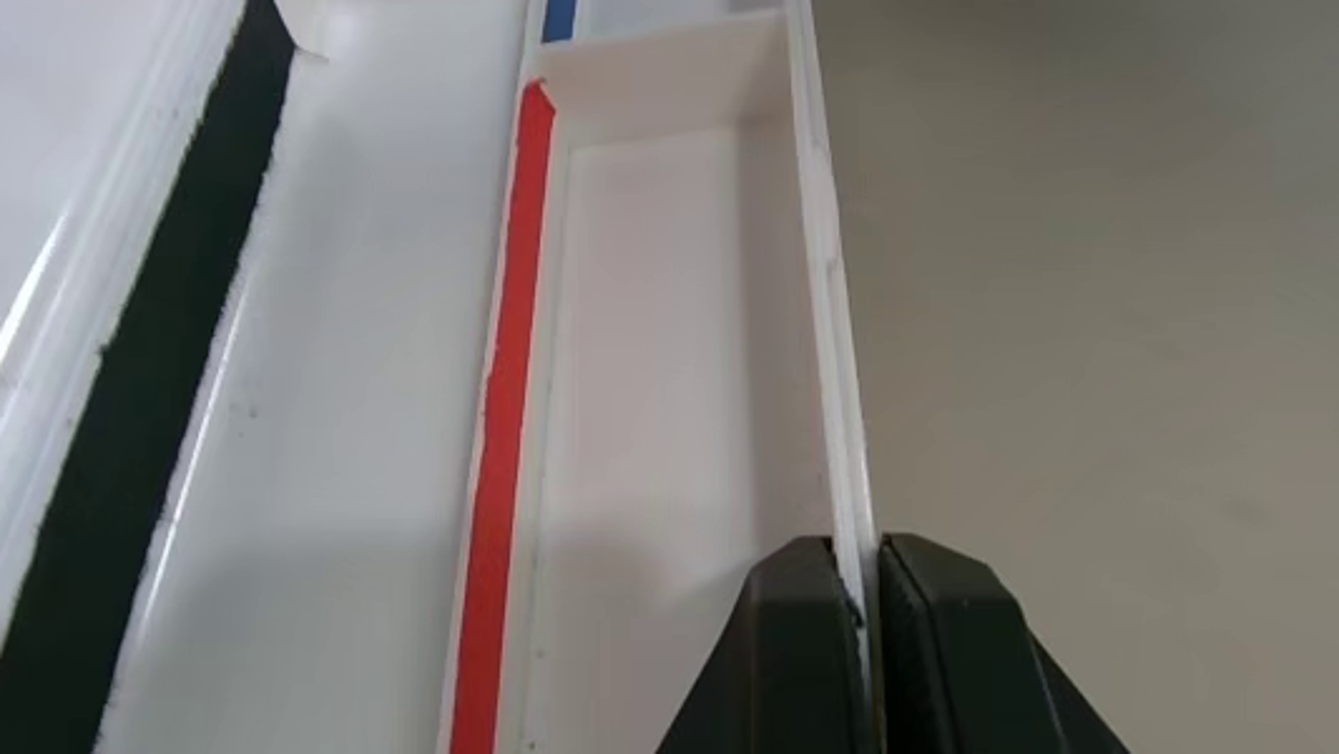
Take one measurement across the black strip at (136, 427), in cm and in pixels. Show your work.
True size ≈ 1.2 cm
Endpoints: (84, 412), (181, 440)
Size in the image = √((181 − 84)² + (440 − 412)²) = 101 px
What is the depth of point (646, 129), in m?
0.15
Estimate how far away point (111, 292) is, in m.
0.12
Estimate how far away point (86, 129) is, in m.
0.12
